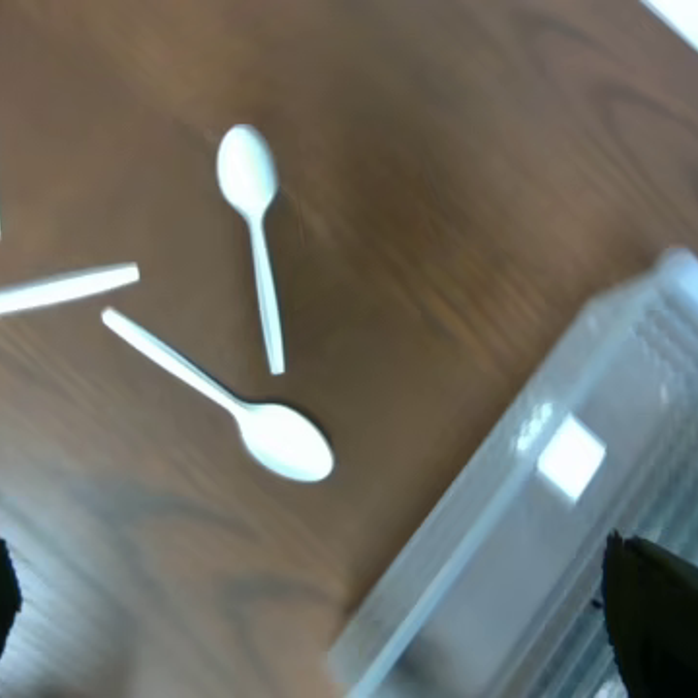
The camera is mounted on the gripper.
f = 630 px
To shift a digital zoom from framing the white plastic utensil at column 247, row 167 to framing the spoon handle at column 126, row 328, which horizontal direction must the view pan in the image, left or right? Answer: left
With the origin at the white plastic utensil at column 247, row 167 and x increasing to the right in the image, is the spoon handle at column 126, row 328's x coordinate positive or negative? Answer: negative
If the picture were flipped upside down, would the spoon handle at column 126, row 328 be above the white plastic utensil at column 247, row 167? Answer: yes
